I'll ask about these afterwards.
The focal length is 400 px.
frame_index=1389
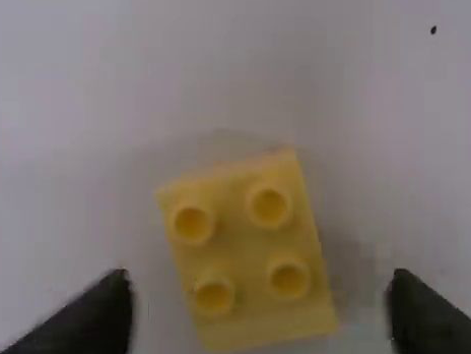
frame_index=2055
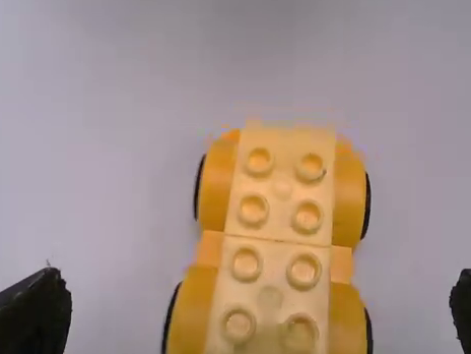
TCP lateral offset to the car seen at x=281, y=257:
0.8 centimetres to the right
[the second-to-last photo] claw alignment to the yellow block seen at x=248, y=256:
0.2 centimetres to the left, 1.5 centimetres up
